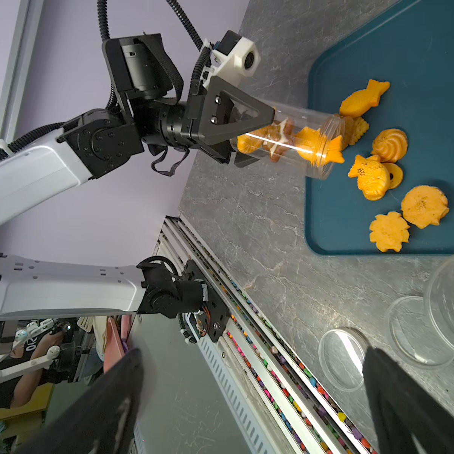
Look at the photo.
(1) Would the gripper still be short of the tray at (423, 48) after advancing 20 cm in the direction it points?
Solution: Yes
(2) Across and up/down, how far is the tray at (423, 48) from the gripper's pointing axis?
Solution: 20.4 cm right / 12.5 cm up
